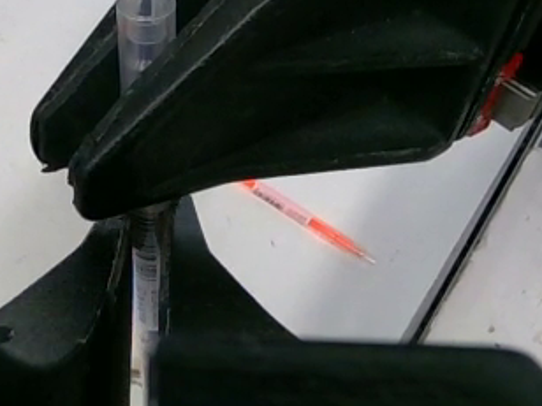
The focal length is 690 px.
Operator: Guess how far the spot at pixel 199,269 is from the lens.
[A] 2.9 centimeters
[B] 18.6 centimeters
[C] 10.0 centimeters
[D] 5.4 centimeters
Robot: [C] 10.0 centimeters
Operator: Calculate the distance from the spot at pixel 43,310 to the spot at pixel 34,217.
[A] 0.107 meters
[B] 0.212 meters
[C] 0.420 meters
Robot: [C] 0.420 meters
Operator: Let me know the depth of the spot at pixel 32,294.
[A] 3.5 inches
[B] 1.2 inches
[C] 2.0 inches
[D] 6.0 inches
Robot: [A] 3.5 inches
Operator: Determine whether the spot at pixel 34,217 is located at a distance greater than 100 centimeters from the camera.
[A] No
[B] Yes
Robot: [A] No
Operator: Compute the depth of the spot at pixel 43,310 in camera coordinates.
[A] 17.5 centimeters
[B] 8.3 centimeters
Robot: [B] 8.3 centimeters
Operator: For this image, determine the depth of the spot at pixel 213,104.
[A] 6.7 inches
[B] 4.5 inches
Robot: [B] 4.5 inches
